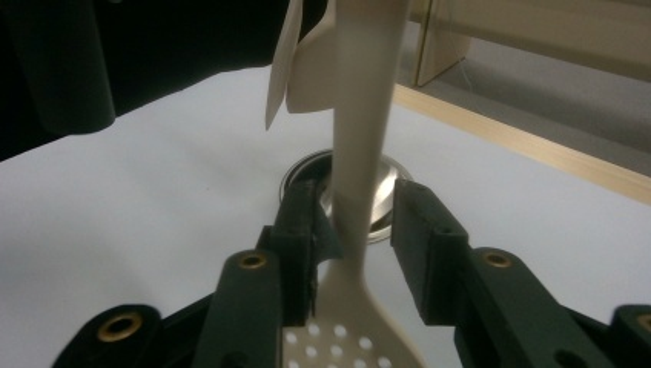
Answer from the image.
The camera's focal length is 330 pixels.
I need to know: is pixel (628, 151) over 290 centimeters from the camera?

No

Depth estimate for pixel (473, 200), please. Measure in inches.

13.9

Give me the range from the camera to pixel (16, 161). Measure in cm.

40.7

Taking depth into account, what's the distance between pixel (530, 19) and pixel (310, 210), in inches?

66.1

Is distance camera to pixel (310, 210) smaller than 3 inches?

No

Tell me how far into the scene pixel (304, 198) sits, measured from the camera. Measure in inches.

3.8

